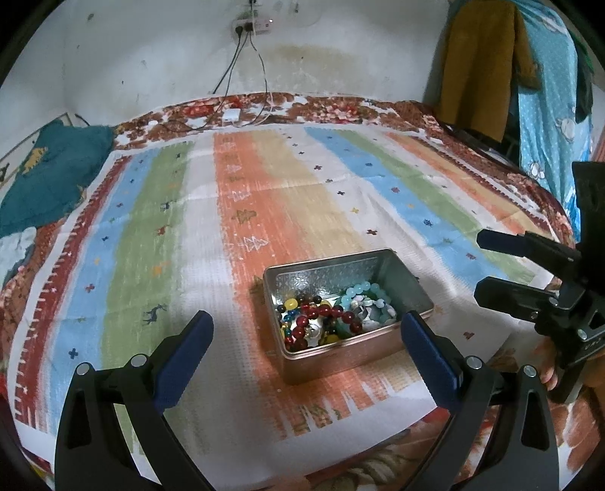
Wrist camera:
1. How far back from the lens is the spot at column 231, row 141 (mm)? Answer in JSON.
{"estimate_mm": 615}
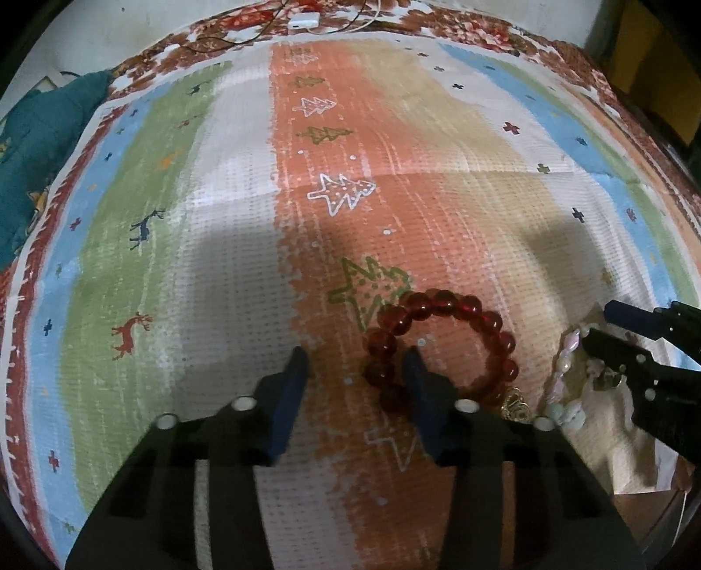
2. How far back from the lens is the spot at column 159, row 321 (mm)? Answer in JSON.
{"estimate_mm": 120}
